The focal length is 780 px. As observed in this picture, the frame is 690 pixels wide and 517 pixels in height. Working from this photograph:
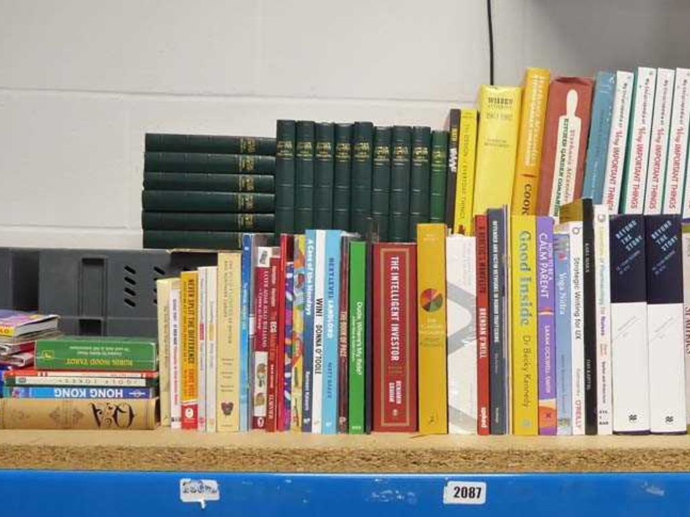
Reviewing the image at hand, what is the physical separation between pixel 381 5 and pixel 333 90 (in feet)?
0.51

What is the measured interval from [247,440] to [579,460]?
35 cm

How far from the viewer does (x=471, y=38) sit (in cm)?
124

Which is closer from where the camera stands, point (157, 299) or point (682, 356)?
point (682, 356)

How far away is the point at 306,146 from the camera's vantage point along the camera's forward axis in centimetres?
104

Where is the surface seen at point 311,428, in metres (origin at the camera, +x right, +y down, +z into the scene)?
(-0.04, 0.19, 0.88)

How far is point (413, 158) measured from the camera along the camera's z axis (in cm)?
102

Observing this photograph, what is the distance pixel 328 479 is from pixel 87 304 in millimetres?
440

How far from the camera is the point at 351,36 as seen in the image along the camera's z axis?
1.26 metres

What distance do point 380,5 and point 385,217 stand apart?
1.37 feet

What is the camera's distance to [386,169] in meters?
1.03

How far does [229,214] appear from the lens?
108 centimetres

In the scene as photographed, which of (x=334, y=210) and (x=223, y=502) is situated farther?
(x=334, y=210)

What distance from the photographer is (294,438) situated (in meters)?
0.84

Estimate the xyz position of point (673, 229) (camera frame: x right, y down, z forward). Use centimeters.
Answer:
(36, -3, 83)

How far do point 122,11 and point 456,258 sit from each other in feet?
2.46

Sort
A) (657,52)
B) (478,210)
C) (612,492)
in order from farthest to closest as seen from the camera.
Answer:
(657,52)
(478,210)
(612,492)

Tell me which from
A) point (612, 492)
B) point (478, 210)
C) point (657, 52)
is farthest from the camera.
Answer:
point (657, 52)

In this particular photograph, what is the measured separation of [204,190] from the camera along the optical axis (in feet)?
3.55

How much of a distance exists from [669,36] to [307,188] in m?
0.67

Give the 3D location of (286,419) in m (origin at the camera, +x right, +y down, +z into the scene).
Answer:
(-0.06, 0.18, 0.88)

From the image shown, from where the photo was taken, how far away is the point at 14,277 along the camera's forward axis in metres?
1.08

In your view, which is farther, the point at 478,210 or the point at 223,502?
the point at 478,210
